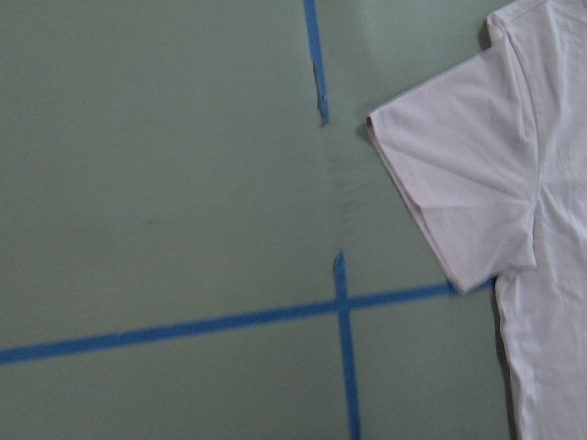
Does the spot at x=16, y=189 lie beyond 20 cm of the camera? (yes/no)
Yes.

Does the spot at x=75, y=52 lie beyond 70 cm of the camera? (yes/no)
No.

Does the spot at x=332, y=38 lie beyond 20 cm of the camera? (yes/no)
Yes.

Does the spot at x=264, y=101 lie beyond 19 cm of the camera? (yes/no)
Yes.

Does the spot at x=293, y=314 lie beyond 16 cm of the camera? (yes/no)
Yes.

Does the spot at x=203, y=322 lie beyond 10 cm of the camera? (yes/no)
Yes.

